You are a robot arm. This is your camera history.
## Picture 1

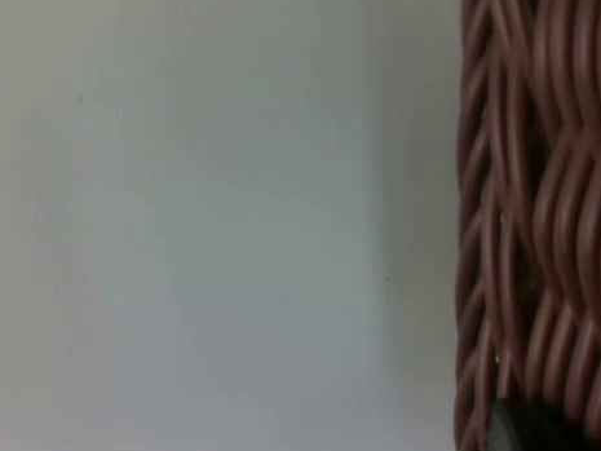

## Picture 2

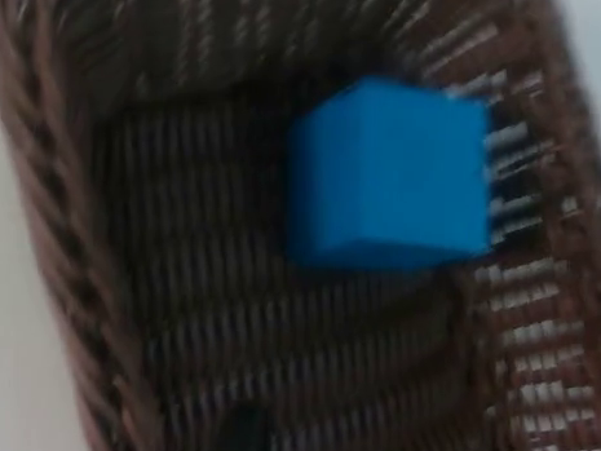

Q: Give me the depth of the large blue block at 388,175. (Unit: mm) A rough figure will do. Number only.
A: 244
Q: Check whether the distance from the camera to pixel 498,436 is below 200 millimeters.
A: no
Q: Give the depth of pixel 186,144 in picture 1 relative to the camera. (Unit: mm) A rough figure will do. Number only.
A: 261
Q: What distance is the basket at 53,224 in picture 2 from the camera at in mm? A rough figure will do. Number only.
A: 197
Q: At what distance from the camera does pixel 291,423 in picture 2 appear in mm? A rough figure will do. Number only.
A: 279
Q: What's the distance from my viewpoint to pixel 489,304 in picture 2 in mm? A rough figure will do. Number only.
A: 309
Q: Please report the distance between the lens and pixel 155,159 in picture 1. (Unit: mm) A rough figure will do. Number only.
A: 257
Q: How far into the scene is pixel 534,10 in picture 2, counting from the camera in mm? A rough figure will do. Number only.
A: 278
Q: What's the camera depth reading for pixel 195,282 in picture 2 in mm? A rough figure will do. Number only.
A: 270
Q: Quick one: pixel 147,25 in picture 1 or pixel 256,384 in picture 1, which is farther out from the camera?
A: pixel 256,384 in picture 1
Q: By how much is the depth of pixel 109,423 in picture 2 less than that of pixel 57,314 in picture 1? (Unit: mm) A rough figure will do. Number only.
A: 53
